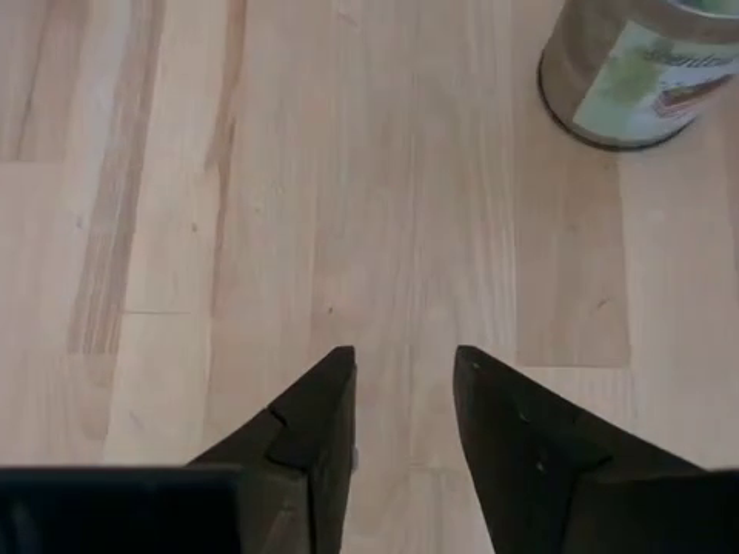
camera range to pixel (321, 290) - 9.3 inches
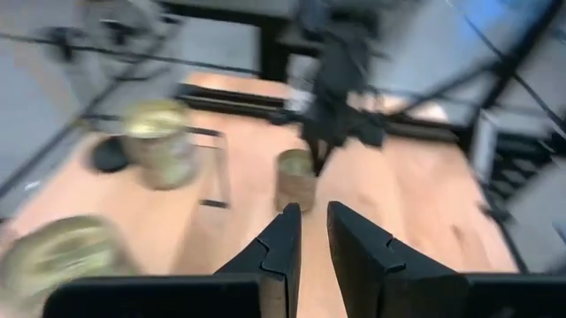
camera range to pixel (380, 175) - 24.7 inches
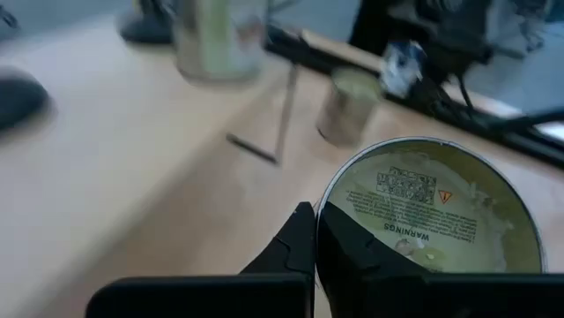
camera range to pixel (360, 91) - 16.0 inches
